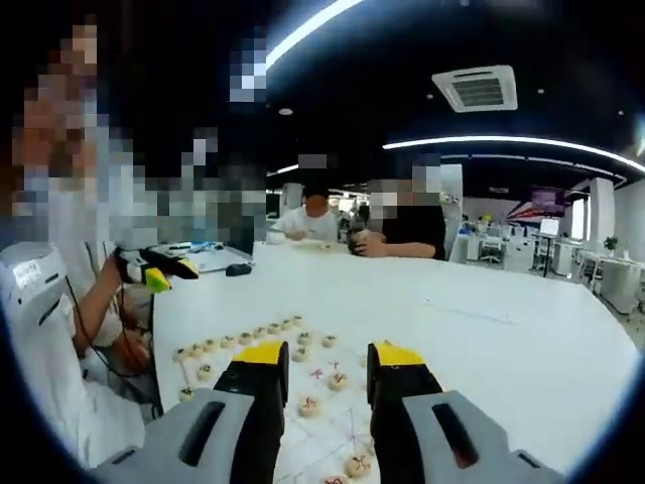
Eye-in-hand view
camera to pixel (305, 305) distance pls
Answer in centimeters. Answer: 49.4 centimetres
In terms of distance from the camera, does pixel (145, 286) exceed pixel (321, 308)? (Y/N) Answer: N
Now find how far pixel (305, 305) is from pixel (145, 286). Answer in centimeters. Answer: 35.9 centimetres
What distance is pixel (152, 276) from the camera at in centimeters? Answer: 21.1 centimetres
For this image, determine the depth of pixel (399, 396). Answer in centimeters. Answer: 6.1 centimetres
Compute the depth of pixel (168, 307) in camera coordinates. Answer in centimeters. Answer: 39.7 centimetres
I need to know if pixel (363, 300) is closer than 20 centimetres to the camera. (Y/N) Answer: N
Kindly provide the distance between pixel (321, 308) and pixel (168, 307). Answer in centimeters. Answer: 38.4 centimetres
